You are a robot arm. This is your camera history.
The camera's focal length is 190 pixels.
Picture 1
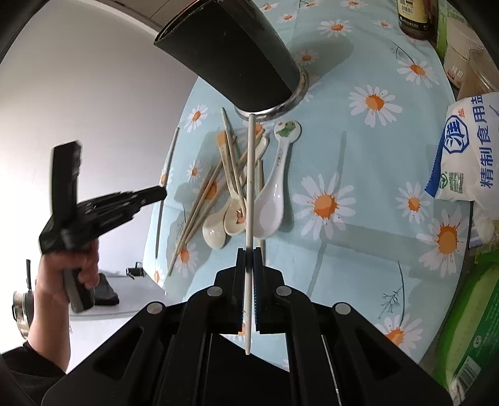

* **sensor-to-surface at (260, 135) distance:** 8.8 inches.
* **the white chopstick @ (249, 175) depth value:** 4.8 inches.
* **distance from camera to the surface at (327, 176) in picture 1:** 7.0 inches.
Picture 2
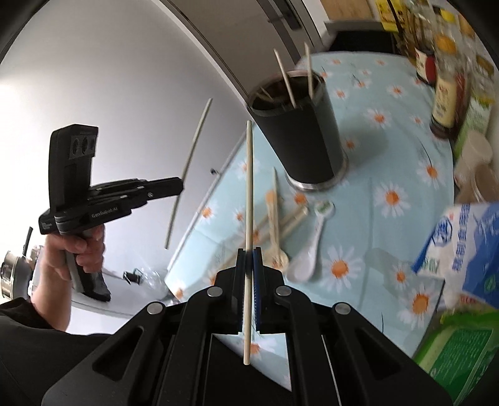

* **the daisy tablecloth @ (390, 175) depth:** 9.5 inches.
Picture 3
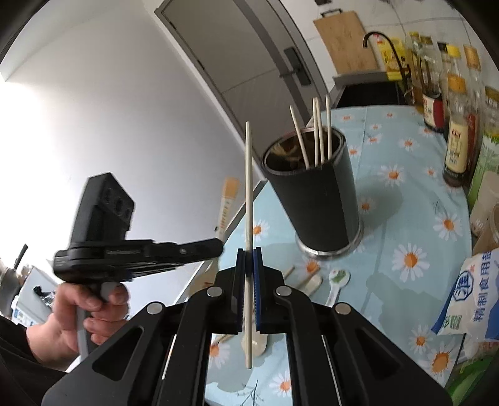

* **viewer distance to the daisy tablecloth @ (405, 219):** 9.0 inches.
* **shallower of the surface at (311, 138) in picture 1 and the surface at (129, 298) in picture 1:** The surface at (311, 138) in picture 1.
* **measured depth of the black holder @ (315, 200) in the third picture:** 7.8 inches.
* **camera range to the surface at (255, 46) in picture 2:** 40.3 inches.
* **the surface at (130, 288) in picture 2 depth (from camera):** 44.1 inches.
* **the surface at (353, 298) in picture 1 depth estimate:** 5.7 inches.
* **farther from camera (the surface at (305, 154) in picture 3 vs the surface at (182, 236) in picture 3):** The surface at (182, 236) in picture 3.
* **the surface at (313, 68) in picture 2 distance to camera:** 19.0 inches.
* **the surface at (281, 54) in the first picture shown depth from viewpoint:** 6.2 inches.
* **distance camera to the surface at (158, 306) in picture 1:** 2.6 inches.
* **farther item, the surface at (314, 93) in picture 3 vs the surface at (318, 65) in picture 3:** The surface at (314, 93) in picture 3.
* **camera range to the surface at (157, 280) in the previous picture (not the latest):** 47.0 inches.
